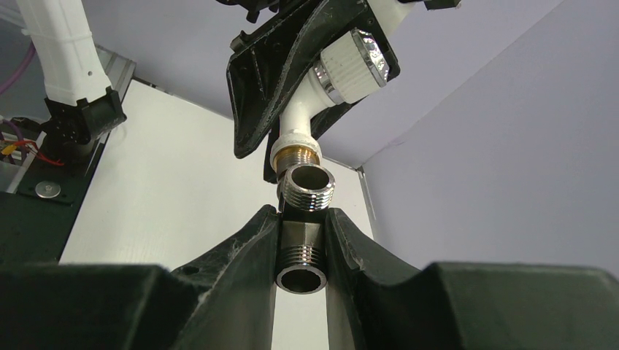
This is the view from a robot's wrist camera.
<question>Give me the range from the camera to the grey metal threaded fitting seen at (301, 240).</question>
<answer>12.3 centimetres.</answer>
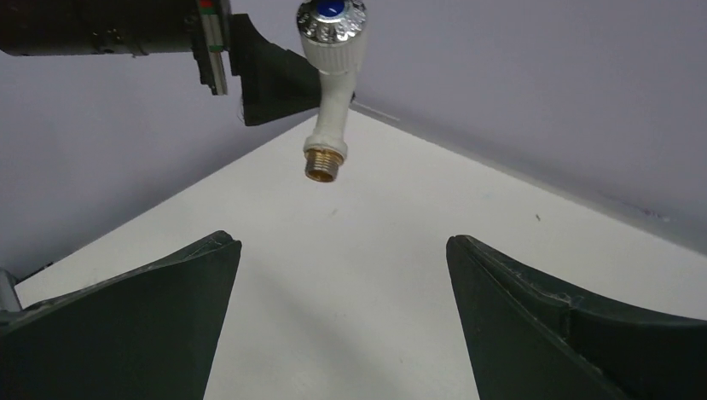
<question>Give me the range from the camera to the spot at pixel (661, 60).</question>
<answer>46.0 centimetres.</answer>
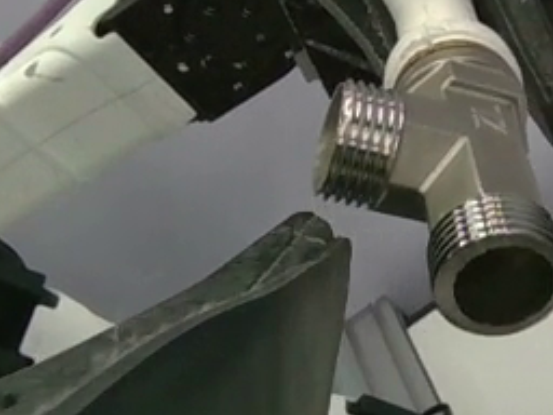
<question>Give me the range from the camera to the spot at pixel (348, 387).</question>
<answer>82.0 centimetres.</answer>
